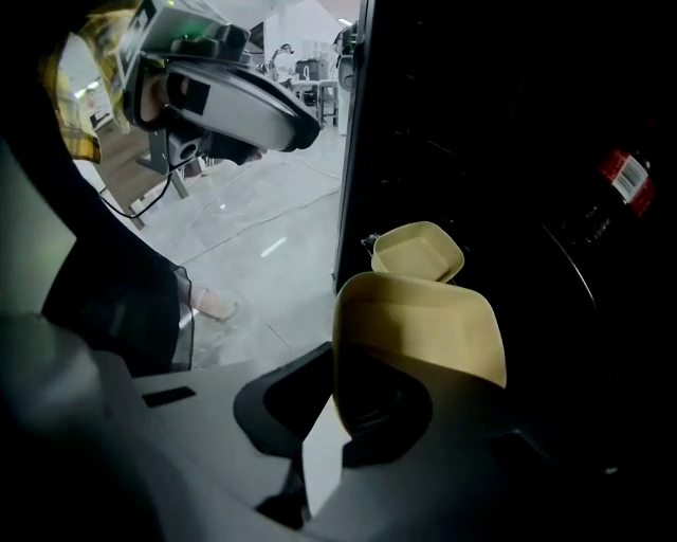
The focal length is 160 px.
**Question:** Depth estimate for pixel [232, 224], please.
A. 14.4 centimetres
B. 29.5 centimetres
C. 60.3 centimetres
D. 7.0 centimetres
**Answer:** C

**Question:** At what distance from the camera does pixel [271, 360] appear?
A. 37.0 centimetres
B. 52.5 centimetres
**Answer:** A

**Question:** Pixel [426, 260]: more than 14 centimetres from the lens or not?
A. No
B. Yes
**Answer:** B

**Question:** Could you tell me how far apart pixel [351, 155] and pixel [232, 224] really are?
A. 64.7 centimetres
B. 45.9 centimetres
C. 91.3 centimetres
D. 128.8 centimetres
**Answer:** A

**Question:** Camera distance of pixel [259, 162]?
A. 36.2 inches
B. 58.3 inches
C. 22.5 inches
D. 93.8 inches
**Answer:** A

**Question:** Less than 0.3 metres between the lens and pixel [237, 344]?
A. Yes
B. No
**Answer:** B

